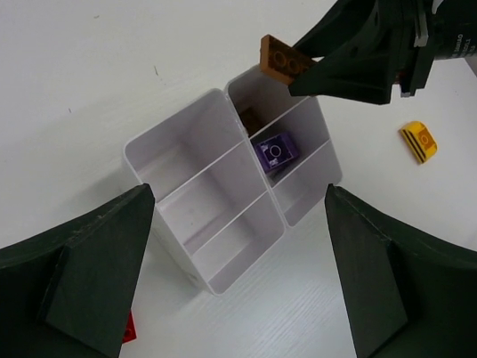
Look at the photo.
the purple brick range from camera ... 39.5 centimetres
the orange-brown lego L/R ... Right
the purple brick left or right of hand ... Right
